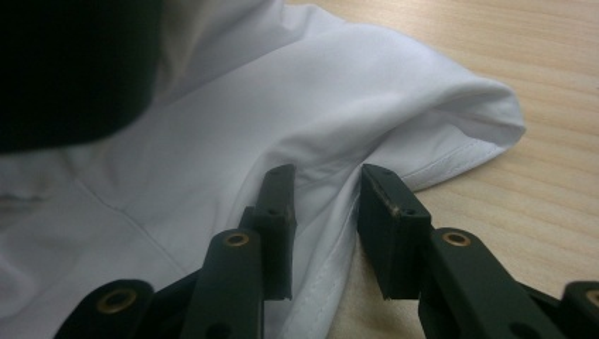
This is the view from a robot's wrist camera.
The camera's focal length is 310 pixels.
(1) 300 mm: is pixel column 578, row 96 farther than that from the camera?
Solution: No
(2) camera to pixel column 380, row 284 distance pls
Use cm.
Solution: 7.6 cm
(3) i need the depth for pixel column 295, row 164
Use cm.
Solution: 10.1 cm
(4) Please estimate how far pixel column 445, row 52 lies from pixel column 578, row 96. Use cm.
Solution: 5.6 cm
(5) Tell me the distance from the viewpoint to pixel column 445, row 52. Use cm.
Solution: 14.5 cm
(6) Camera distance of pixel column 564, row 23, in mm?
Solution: 146 mm
